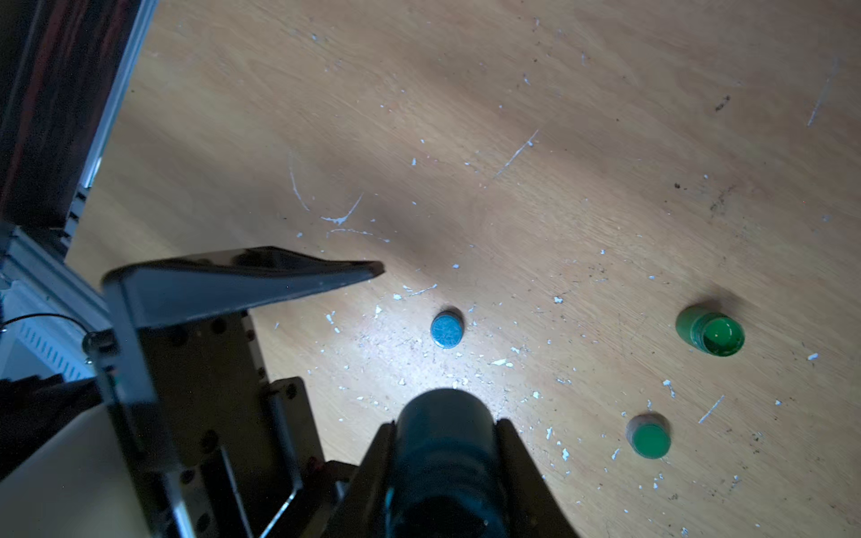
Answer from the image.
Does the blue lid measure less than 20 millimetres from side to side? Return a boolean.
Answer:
False
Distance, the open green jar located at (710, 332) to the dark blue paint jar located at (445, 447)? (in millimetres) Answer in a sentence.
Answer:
The distance from the open green jar located at (710, 332) to the dark blue paint jar located at (445, 447) is 278 millimetres.
